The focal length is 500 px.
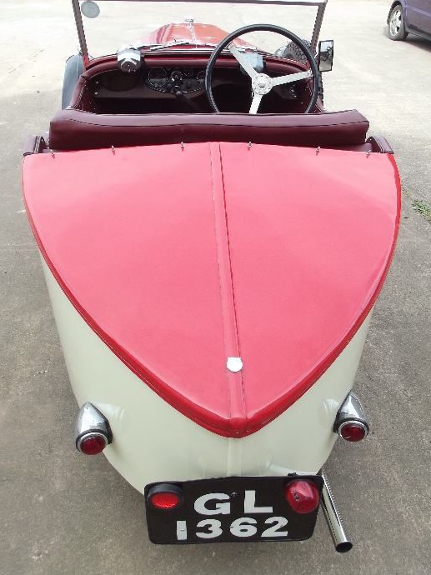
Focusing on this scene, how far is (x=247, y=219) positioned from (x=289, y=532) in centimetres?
96

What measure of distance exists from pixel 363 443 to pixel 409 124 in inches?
176

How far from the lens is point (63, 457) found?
6.88ft

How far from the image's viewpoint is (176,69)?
3223mm

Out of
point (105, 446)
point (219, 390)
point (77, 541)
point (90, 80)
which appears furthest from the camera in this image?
point (90, 80)

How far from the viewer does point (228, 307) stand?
1.40 meters

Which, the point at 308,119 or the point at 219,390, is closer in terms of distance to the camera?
the point at 219,390

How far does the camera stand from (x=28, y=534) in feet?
5.98

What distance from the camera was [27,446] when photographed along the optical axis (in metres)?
2.14

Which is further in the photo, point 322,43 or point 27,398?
point 322,43

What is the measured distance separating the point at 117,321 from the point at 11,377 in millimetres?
1345

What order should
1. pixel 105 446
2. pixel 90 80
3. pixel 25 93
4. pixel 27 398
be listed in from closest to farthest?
pixel 105 446 < pixel 27 398 < pixel 90 80 < pixel 25 93

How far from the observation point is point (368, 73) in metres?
7.23

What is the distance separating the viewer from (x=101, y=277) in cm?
149

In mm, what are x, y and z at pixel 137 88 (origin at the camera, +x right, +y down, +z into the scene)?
(-515, -1322, 3293)

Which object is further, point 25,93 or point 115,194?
point 25,93

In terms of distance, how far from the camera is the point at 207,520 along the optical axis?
1.45 meters

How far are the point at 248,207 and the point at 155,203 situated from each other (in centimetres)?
31

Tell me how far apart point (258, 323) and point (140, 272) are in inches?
15.1

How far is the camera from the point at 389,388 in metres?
2.47

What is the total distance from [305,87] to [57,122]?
6.15 feet

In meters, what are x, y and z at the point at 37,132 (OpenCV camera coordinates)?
(-1.85, -1.62, 5.16)

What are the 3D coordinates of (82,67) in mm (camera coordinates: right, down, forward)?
(-1007, -1669, 3760)
